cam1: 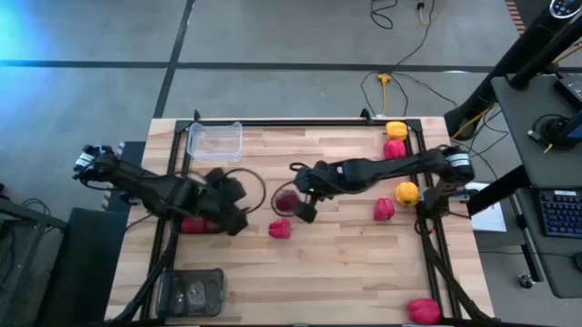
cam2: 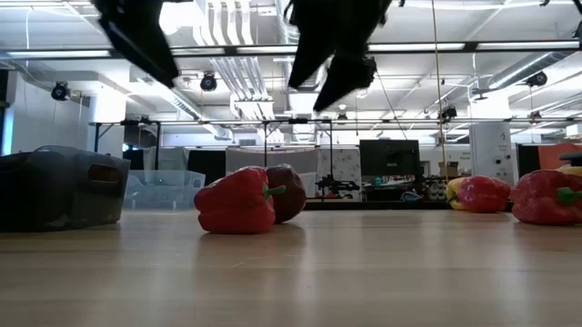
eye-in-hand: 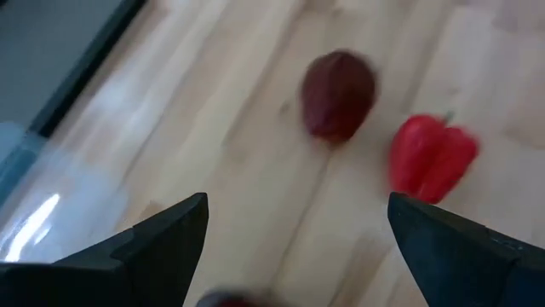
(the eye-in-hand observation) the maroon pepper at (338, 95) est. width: 69 mm.
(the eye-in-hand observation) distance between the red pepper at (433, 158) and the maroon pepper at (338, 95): 94 mm.
